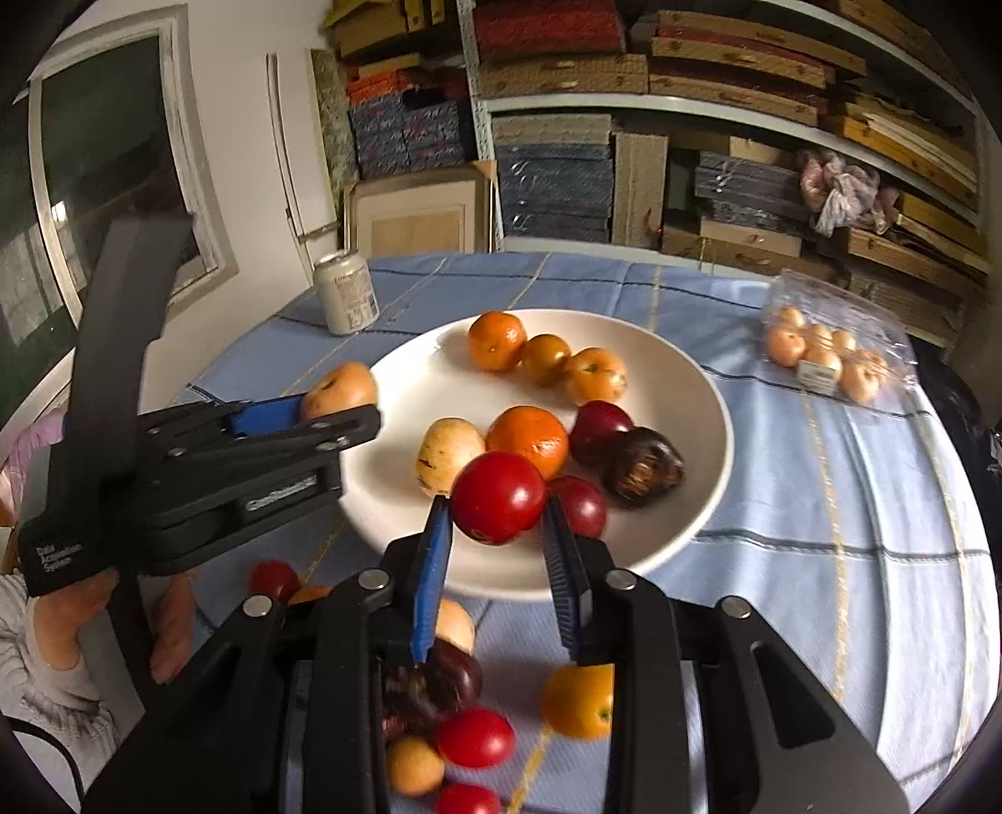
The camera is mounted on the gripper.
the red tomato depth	0.11 m
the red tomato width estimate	0.03 m
